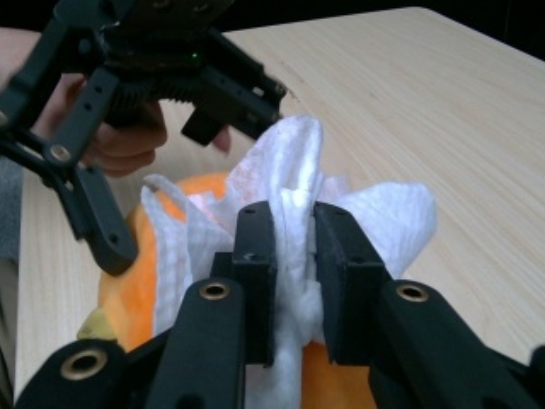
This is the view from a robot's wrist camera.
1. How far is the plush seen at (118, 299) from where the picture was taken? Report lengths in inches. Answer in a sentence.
Along the camera's viewing axis, the plush seen at (118, 299) is 4.4in out.
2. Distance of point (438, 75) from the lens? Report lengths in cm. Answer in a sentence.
Point (438, 75) is at a depth of 44.4cm.
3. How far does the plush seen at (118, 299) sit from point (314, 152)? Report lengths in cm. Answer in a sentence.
Point (314, 152) and the plush seen at (118, 299) sit about 8.1cm from each other.
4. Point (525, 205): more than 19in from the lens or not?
No
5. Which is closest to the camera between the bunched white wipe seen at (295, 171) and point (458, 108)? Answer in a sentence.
For the bunched white wipe seen at (295, 171) versus point (458, 108), closer to the camera is the bunched white wipe seen at (295, 171).
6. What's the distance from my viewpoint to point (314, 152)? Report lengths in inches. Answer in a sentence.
From the viewpoint of this photo, point (314, 152) is 5.3in away.
